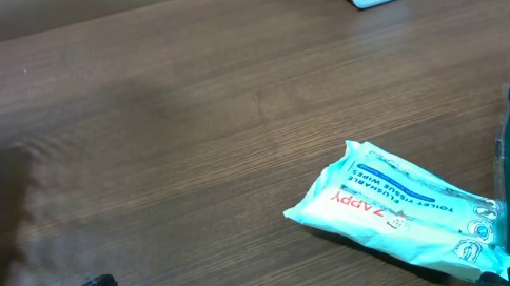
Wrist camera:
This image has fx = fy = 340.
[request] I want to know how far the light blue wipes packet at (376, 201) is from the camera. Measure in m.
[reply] Around 0.194 metres.
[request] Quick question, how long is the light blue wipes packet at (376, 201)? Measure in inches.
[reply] Around 4.1 inches.
